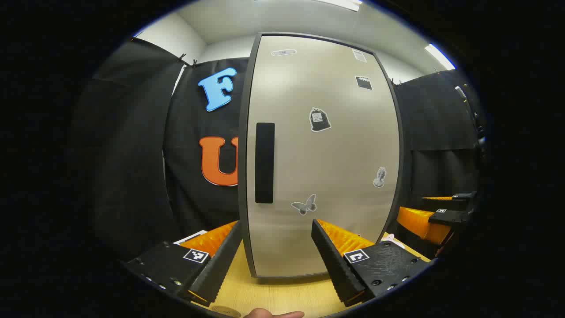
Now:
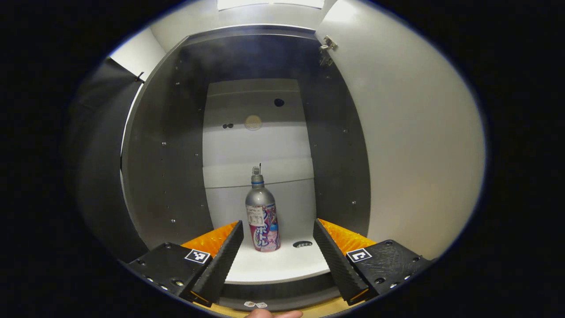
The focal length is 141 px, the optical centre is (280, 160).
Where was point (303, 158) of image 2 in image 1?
hidden
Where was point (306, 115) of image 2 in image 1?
hidden
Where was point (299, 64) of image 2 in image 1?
hidden
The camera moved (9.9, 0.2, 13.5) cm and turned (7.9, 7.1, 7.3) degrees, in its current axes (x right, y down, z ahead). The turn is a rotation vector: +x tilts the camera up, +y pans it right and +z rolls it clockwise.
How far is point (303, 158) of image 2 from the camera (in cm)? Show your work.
Match in image 1: hidden, so can't triangulate
Depth by eye ~ 40.5 cm
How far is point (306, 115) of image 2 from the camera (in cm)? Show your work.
Match in image 1: hidden, so can't triangulate
Depth by eye ~ 41.7 cm
